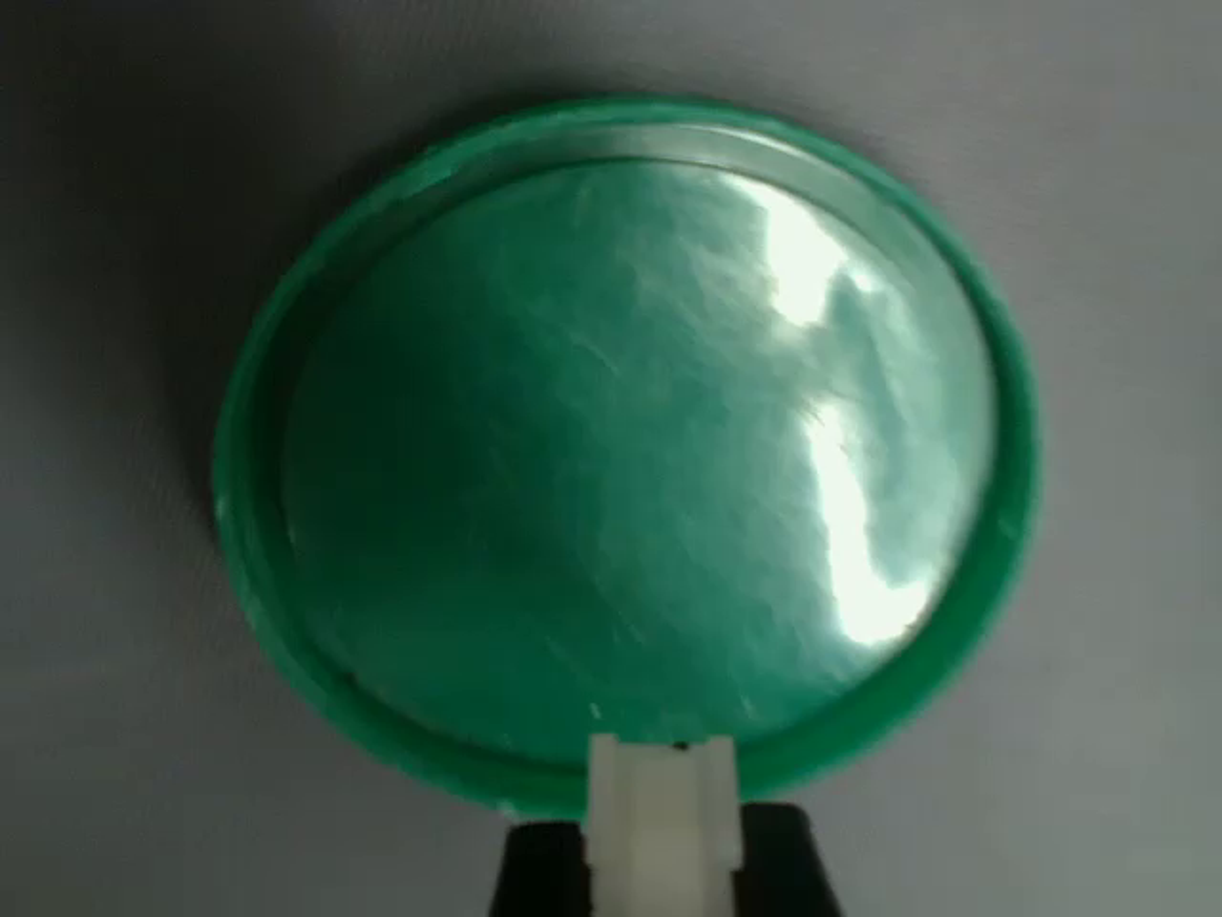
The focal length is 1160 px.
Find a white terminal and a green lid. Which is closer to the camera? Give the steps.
White terminal: at (659, 828), depth ≈ 9.0 cm
Green lid: at (631, 440), depth ≈ 12.8 cm
Comparison: 9.0 < 12.8
Closer to the camera: white terminal
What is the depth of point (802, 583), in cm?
13.7
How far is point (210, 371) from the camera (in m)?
0.125
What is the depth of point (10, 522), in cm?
13.2
